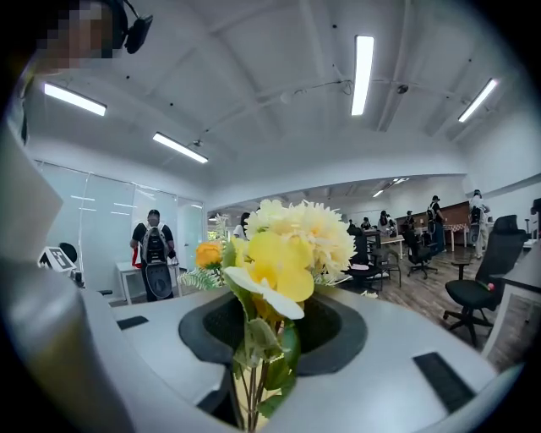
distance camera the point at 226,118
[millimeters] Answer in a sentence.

The point at 226,118 lies at roughly 2600 millimeters from the camera.

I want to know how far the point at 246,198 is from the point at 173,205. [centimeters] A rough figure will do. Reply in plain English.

Straight-line distance, the point at 246,198 to the point at 173,205: 218 centimeters.

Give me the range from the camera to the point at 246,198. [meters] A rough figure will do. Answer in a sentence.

In this image, the depth of the point at 246,198 is roughly 3.81 meters.

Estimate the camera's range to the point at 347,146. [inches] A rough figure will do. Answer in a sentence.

The z-distance from the camera to the point at 347,146 is 115 inches.

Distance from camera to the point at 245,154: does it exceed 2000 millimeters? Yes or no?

yes

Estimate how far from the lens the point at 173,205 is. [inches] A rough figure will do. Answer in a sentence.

Along the camera's viewing axis, the point at 173,205 is 124 inches out.

